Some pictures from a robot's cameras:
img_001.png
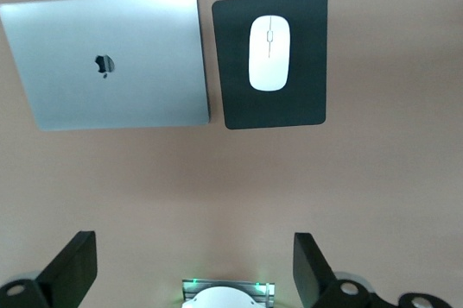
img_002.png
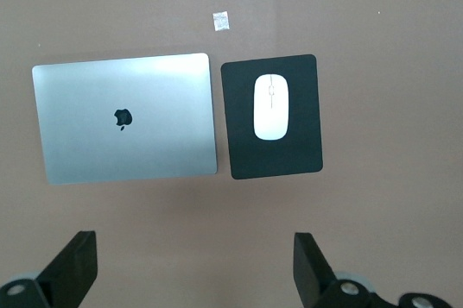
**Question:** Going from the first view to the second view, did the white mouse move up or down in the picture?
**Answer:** down

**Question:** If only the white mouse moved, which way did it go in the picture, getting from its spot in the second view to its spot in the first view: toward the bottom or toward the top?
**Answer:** toward the top

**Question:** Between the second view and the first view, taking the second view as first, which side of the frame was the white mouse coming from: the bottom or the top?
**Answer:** the bottom

